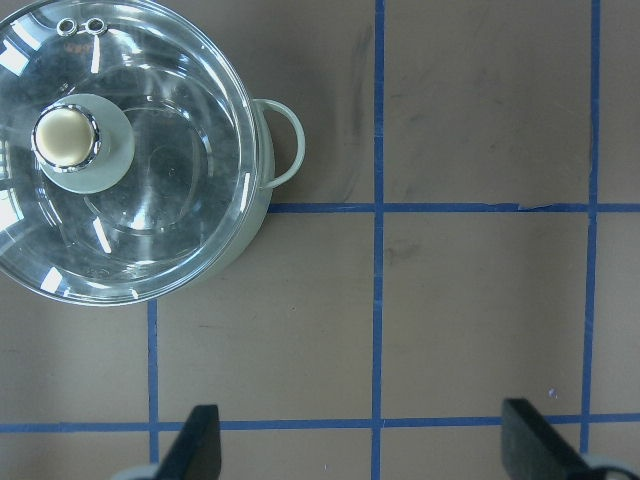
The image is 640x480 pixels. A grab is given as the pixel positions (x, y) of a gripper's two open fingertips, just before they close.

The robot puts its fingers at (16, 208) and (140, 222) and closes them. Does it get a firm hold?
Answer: No

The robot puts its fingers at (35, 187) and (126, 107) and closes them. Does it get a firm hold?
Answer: Yes

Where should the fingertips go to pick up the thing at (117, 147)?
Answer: [[24, 154], [145, 124]]

